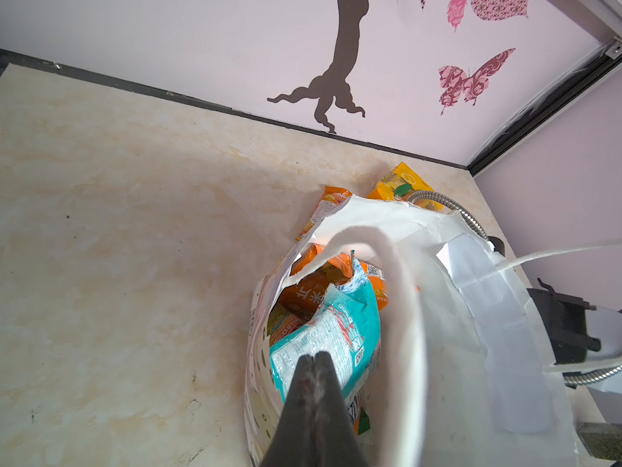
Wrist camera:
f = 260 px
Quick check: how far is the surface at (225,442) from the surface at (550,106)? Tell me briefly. Between the surface at (225,442) and the surface at (550,106), the distance is 102.1 cm.
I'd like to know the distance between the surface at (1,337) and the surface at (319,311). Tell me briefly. The surface at (1,337) and the surface at (319,311) sit about 32.9 cm from each other.
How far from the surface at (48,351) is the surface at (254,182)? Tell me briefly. The straight-line distance between the surface at (254,182) and the surface at (48,351) is 33.5 cm.
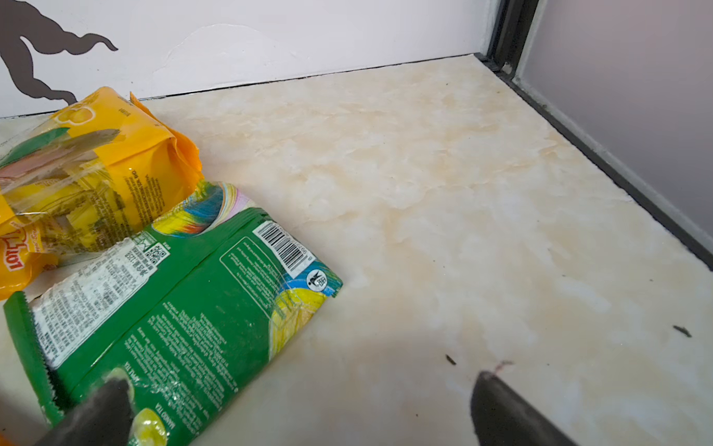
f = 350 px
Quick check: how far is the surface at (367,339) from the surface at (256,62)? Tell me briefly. Between the surface at (367,339) and the surface at (256,62), the distance is 36.1 cm.
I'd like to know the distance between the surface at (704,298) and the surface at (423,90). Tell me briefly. The surface at (704,298) and the surface at (423,90) sit about 25.7 cm from each other.
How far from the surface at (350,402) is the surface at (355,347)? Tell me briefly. The straight-line distance between the surface at (355,347) and the surface at (350,402) is 2.6 cm.
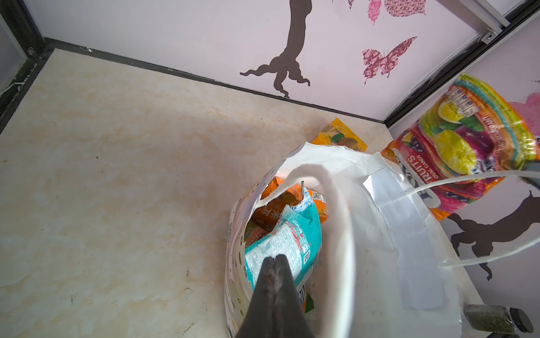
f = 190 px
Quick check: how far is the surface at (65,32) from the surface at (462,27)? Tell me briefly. Between the surface at (65,32) and the surface at (462,27), the distance is 110.7 cm.
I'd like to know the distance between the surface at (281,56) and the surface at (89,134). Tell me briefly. The surface at (281,56) and the surface at (89,134) sit about 50.3 cm from each other.
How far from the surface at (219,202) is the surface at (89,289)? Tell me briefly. The straight-line distance between the surface at (89,289) and the surface at (219,202) is 21.3 cm.
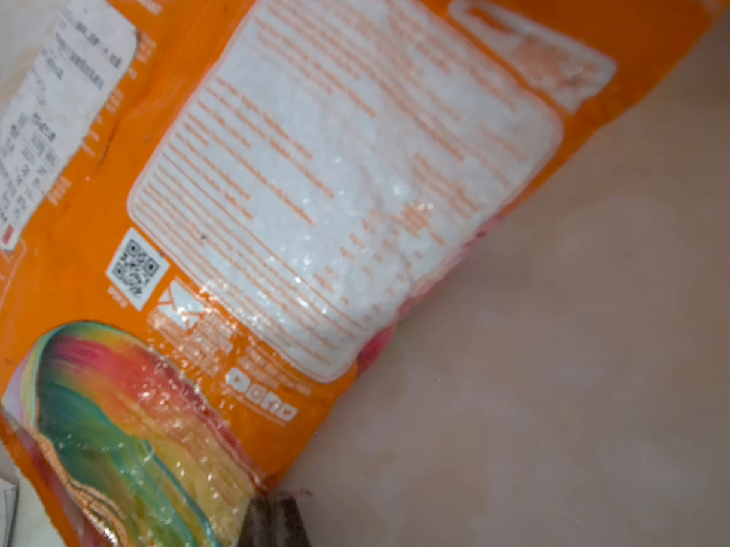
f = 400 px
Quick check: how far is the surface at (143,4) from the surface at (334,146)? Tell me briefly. Between the surface at (143,4) and the surface at (334,146), the distance is 5.4 cm.
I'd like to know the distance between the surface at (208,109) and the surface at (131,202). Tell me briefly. The surface at (208,109) and the surface at (131,202) sit about 2.4 cm from each other.
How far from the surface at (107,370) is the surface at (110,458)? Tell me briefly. The straight-line distance between the surface at (110,458) and the surface at (107,370) is 1.8 cm.
